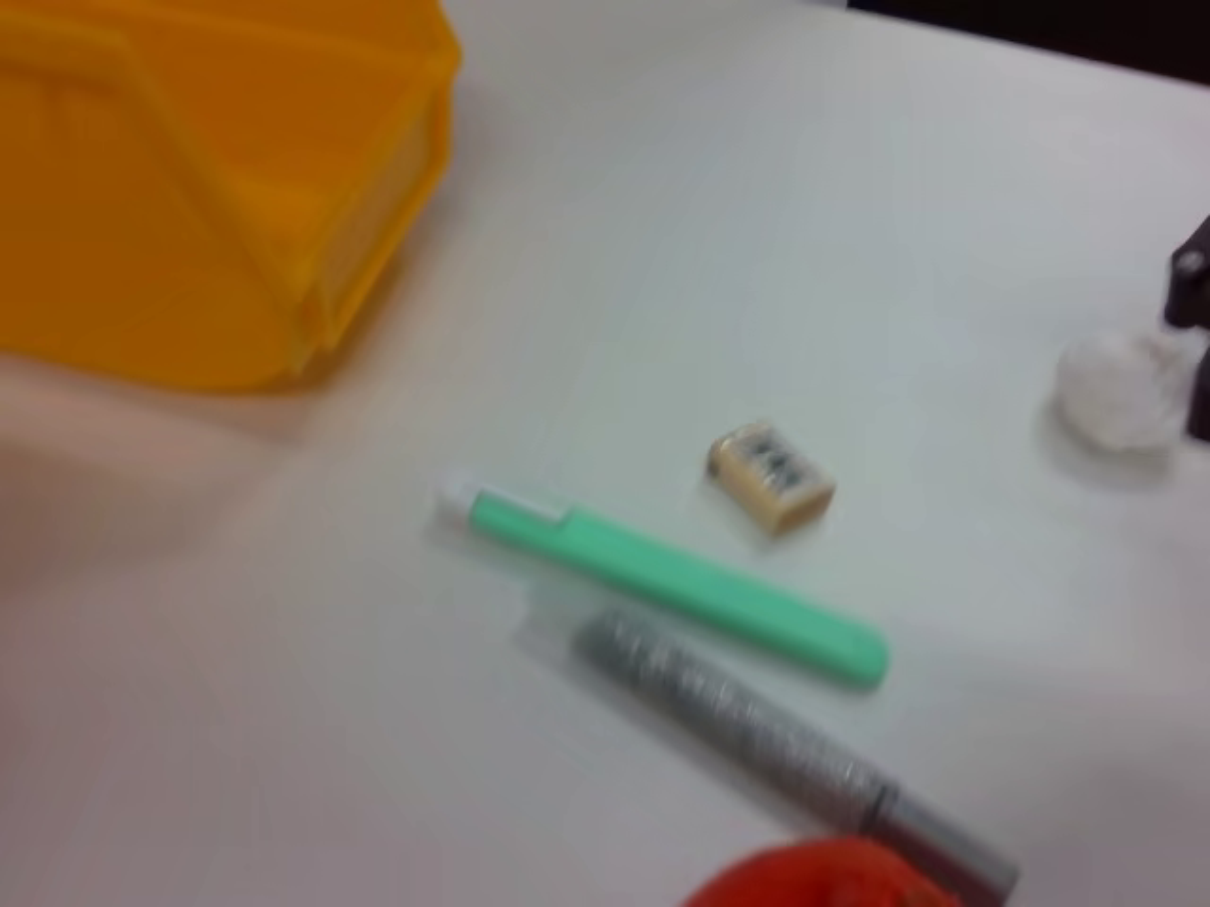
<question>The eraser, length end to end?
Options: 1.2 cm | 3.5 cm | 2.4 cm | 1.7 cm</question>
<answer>3.5 cm</answer>
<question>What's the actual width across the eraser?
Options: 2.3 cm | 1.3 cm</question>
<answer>2.3 cm</answer>
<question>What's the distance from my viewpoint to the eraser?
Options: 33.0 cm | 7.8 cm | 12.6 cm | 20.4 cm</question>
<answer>33.0 cm</answer>
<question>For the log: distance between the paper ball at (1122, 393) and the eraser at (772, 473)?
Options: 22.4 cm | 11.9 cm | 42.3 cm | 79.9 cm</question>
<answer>11.9 cm</answer>
